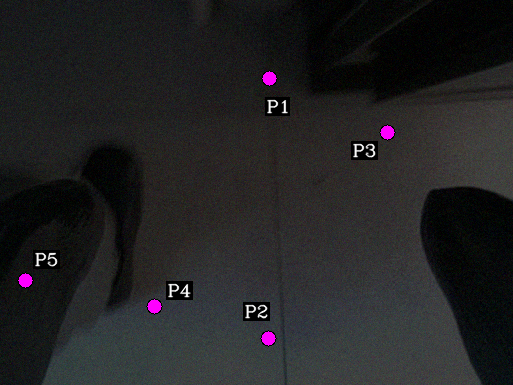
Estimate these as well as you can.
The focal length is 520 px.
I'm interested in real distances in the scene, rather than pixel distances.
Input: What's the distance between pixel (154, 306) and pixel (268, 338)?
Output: They're about 148 millimeters apart.
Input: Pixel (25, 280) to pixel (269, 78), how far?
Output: I get 563 millimeters.
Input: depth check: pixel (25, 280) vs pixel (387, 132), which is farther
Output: I'd go with pixel (387, 132).
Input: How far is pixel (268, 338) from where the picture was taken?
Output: 653 millimeters or so.
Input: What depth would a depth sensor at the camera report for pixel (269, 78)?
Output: Estimated at 612 millimeters.
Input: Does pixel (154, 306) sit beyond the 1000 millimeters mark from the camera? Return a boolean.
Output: False
